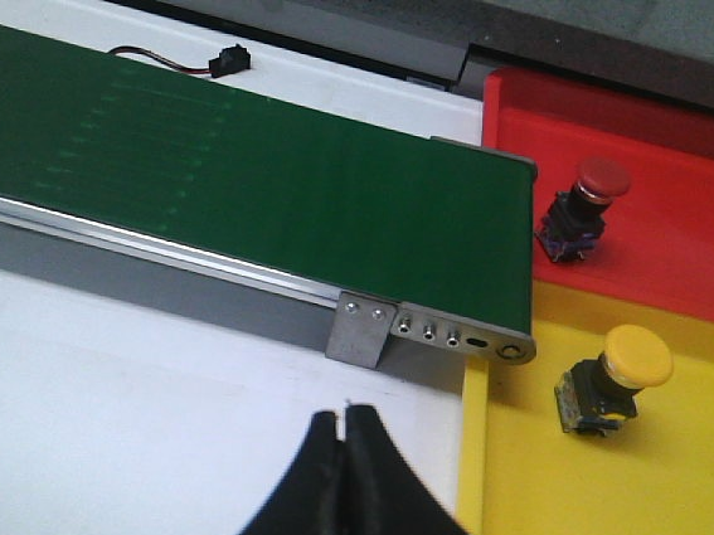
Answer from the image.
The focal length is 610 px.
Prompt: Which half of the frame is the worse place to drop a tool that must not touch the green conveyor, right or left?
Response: Left.

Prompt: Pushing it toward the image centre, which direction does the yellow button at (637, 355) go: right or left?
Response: Left.

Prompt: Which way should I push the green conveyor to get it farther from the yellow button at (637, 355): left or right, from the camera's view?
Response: Left.

